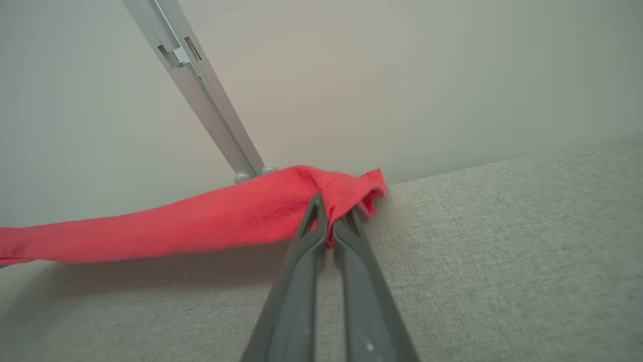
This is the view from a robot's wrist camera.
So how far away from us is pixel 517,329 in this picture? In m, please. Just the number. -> 0.124
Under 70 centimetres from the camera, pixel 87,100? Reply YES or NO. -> YES
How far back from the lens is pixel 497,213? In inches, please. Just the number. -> 7.3
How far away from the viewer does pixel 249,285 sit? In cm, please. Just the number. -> 18.7
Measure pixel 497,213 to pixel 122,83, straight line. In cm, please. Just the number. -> 56.4
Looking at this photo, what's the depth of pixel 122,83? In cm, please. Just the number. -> 41.7
